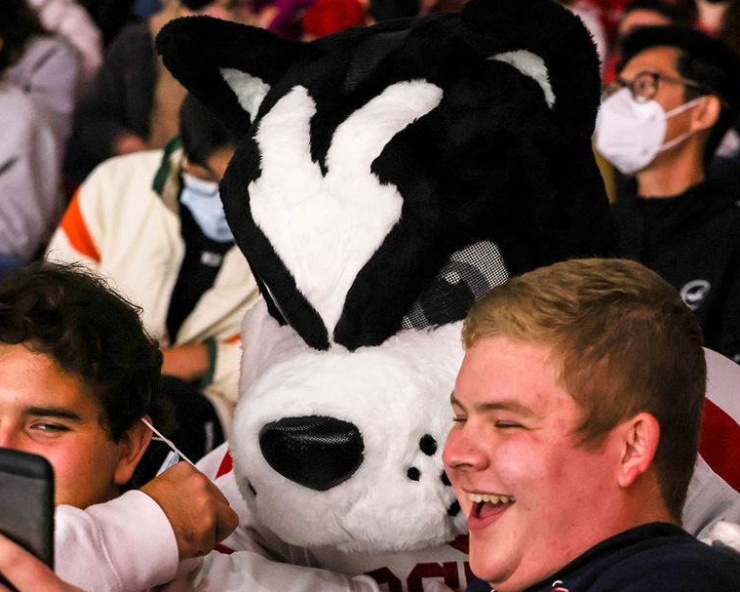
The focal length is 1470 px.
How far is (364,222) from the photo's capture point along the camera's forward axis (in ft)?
5.70

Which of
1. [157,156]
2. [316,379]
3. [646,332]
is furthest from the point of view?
[157,156]

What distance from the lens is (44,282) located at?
1900 mm

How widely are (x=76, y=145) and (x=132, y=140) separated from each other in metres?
0.36

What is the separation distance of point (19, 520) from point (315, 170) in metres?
0.71

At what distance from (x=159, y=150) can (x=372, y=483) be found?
7.31ft

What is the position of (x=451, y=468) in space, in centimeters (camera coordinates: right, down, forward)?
(8, 17, 145)

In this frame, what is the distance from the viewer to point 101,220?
3.53 meters

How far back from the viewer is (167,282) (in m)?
3.40

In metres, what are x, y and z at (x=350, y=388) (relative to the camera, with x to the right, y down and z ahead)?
(-0.02, 0.11, 1.67)

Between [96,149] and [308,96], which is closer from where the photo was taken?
[308,96]

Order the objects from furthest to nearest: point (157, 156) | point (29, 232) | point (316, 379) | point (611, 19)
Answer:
point (611, 19), point (29, 232), point (157, 156), point (316, 379)

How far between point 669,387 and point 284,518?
52cm

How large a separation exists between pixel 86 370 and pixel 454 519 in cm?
49

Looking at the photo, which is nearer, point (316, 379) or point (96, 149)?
point (316, 379)

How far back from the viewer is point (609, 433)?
4.53ft

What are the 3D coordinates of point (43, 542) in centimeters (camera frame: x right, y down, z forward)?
(-27, 20, 121)

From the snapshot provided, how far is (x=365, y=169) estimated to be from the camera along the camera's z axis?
1.76 meters

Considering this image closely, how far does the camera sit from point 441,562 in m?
1.83

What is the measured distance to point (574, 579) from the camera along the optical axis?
1.34 m

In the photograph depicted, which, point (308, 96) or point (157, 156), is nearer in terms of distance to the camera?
point (308, 96)

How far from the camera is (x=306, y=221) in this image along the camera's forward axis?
1765 millimetres

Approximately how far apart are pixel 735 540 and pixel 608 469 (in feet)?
0.54
